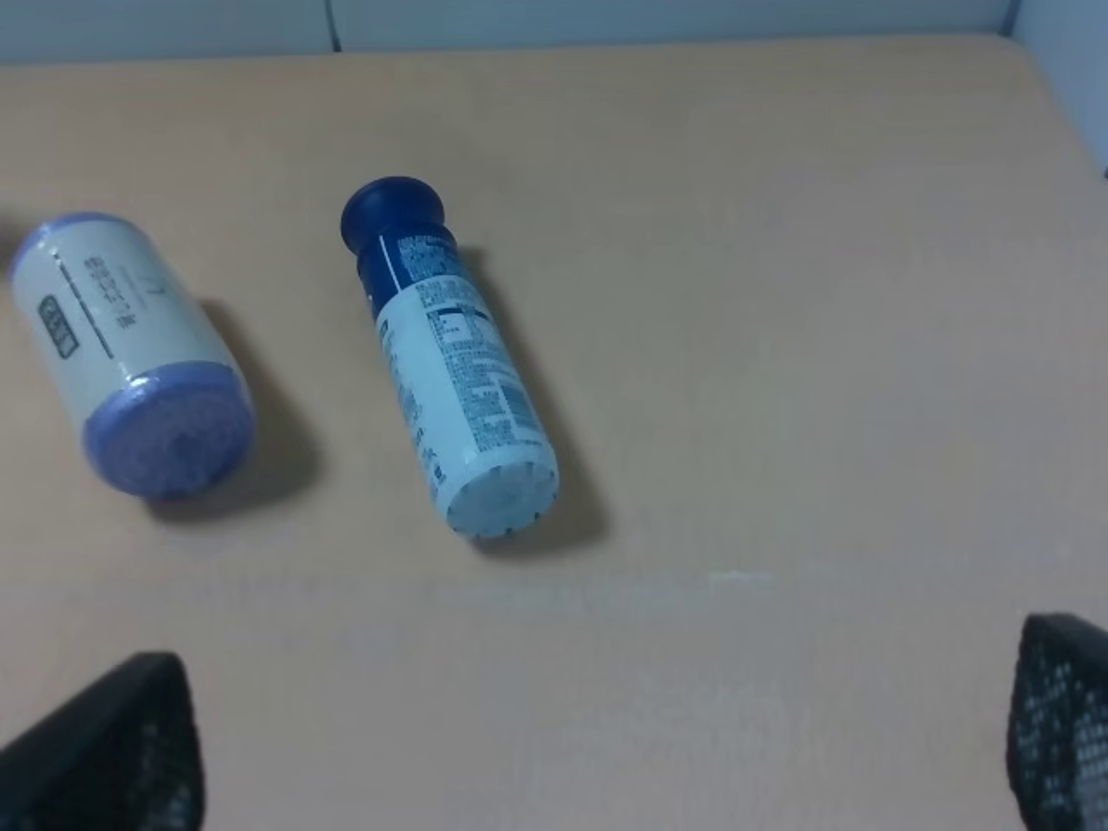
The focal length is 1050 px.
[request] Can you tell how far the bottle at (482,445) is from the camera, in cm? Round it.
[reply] It's about 39 centimeters away.
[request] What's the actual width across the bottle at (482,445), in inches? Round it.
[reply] I'd say 2 inches.
